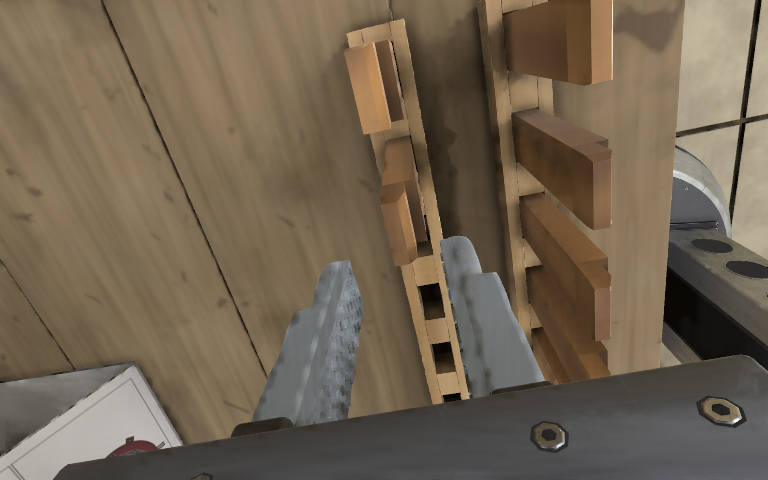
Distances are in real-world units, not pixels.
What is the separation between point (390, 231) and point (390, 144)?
0.324 feet

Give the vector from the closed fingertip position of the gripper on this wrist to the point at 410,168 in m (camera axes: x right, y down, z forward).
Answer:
(0.006, -0.044, 0.031)

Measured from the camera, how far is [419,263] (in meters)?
0.283

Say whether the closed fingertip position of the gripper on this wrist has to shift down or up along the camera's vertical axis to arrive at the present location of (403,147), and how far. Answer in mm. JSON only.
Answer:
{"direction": "up", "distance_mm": 62}

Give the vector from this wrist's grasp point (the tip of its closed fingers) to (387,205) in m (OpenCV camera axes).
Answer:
(-0.005, -0.025, -0.001)

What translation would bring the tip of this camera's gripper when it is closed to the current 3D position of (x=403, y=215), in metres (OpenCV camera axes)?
(0.001, -0.021, 0.003)

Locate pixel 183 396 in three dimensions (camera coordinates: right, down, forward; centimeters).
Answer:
(-18.1, 14.1, 37.4)

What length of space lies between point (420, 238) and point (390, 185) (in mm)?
28

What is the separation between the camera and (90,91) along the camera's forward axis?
264 millimetres

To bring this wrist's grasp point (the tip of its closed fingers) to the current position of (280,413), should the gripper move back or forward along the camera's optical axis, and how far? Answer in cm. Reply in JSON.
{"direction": "back", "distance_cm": 6.5}

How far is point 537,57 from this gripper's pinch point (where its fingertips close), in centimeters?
11.2

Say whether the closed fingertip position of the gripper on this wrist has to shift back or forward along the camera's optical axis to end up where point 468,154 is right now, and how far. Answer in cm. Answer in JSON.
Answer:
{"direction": "forward", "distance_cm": 12.2}

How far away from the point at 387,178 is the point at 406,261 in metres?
0.039

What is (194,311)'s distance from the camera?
13.15 inches

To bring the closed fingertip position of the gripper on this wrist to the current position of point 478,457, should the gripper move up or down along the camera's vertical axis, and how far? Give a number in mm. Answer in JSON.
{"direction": "down", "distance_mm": 16}

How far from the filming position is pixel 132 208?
0.298m

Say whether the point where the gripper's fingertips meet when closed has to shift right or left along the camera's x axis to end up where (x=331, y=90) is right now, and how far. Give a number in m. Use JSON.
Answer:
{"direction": "left", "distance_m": 0.039}

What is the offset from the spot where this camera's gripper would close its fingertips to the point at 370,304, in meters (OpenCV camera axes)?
(-0.017, 0.039, 0.174)

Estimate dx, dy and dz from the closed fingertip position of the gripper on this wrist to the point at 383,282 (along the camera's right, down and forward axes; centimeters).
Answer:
(-0.6, 2.1, 16.5)

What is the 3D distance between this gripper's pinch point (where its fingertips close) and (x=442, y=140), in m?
0.146
